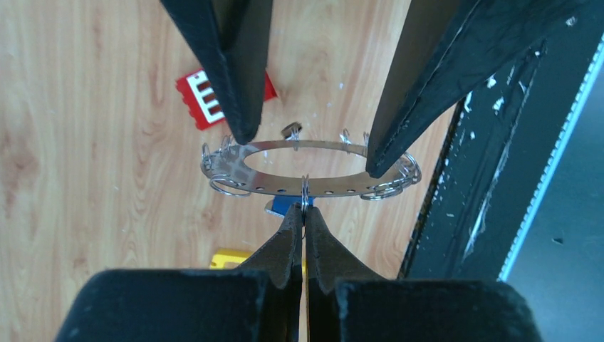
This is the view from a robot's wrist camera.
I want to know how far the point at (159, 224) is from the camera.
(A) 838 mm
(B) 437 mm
B
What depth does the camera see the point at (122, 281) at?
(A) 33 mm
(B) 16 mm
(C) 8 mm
A
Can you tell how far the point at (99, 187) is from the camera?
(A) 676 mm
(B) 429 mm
B
